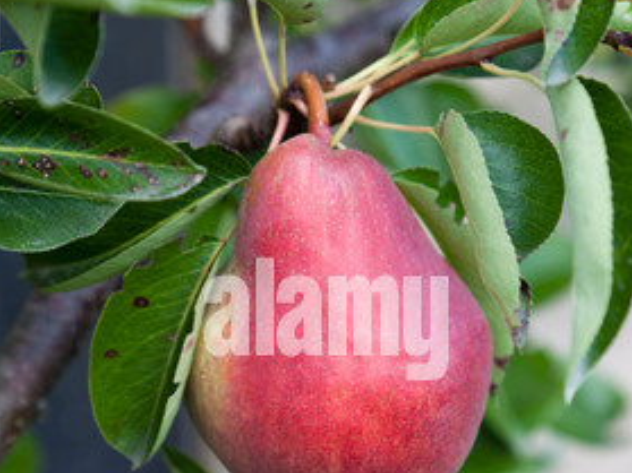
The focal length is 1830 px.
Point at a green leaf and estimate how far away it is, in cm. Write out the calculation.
Location: (601, 213)
Edge pixels: (571, 397), (599, 82)
Span in the image = √((599 - 571)² + (397 - 82)²) = 316 px
Actual span ≈ 7.0 cm
Distance = focal length × actual span / span in the image = 1830 × 7.0 / 316 = 40.5 cm
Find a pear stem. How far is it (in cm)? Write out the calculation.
Location: (316, 105)
Edge pixels: (304, 73), (327, 141)
Span in the image = √((327 - 304)² + (141 - 73)²) = 72 px
Actual span ≈ 1.8 cm
Distance = focal length × actual span / span in the image = 1830 × 1.8 / 72 = 45.8 cm
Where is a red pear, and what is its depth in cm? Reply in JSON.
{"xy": [338, 342], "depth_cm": 43.7}
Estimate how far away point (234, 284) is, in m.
0.461
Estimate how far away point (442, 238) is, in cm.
47.6
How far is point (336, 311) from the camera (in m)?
0.439
